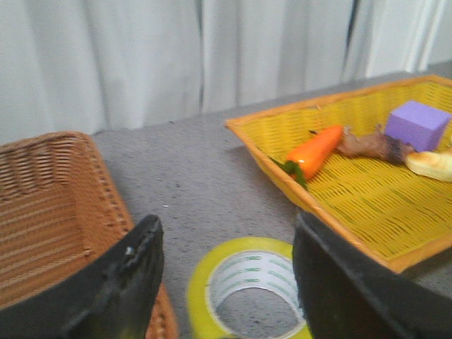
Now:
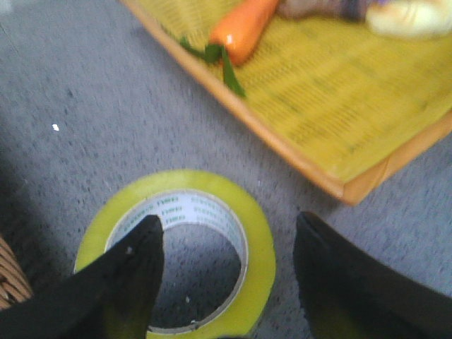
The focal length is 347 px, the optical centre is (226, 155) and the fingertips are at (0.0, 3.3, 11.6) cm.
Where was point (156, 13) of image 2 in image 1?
[251, 139]
